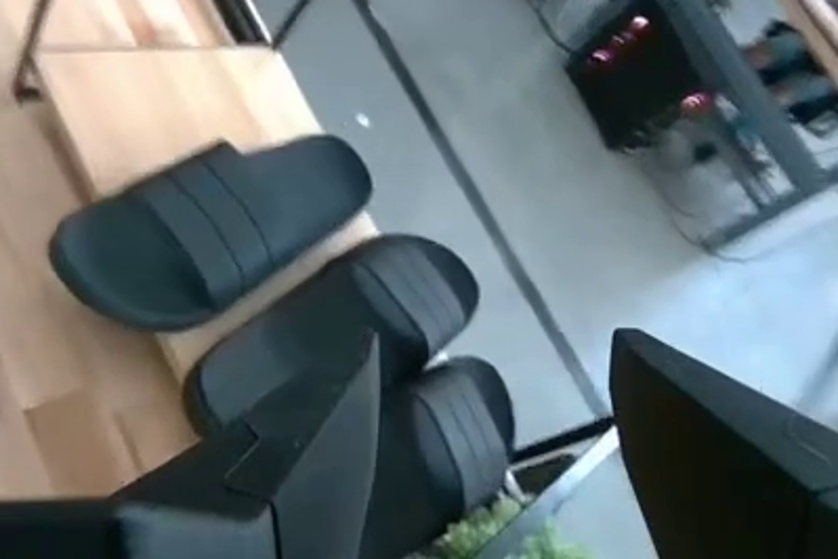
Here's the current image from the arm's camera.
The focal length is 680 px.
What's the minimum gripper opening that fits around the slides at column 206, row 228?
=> roughly 91 mm
